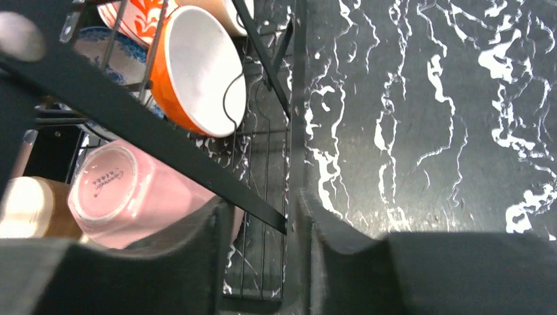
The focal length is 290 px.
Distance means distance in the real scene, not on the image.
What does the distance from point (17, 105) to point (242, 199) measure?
0.10 meters

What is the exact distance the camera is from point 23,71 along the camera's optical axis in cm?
4.8

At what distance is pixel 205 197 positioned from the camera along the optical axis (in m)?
0.21

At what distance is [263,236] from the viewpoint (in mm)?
270

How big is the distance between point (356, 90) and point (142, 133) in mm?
258

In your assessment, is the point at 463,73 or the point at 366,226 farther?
the point at 463,73

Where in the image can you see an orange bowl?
(196, 72)

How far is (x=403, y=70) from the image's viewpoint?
0.29 m

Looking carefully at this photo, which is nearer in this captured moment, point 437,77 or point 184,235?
point 184,235

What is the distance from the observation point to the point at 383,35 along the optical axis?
310 millimetres

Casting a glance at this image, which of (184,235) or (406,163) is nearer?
(184,235)

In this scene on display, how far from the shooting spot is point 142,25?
0.28 meters

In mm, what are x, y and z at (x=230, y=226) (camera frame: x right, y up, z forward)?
(-23, -31, 134)

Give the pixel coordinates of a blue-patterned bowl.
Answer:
[125,60]

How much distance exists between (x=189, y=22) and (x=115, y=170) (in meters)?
0.15

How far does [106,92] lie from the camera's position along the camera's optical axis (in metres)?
0.06

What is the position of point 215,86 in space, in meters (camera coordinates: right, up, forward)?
(-0.064, 0.075, 0.290)

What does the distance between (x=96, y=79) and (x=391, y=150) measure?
251 millimetres

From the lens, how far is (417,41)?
297 mm
